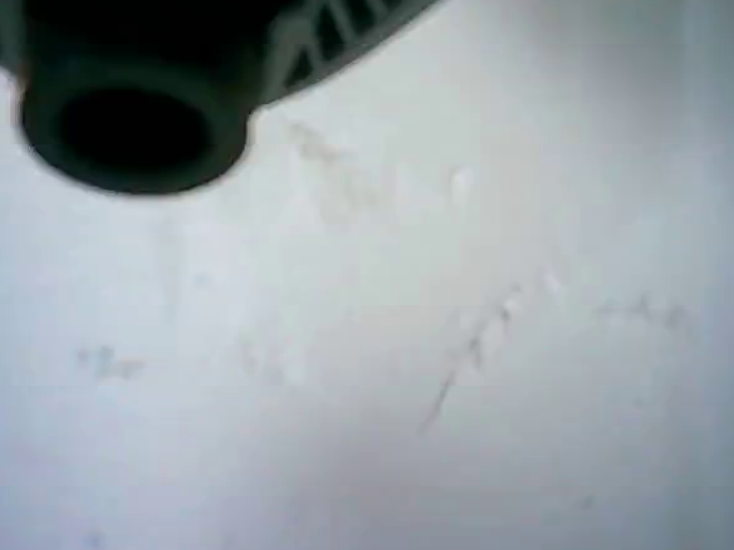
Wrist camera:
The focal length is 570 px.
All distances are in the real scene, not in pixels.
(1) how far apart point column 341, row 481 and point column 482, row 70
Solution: ~6.9 in
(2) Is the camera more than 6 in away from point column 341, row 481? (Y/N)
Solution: Y
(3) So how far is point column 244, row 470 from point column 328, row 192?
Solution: ~4.6 in
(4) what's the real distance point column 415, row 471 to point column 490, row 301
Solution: ~3.1 in
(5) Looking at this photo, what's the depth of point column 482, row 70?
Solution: ~8.5 in
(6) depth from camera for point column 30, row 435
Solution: ~8.7 in
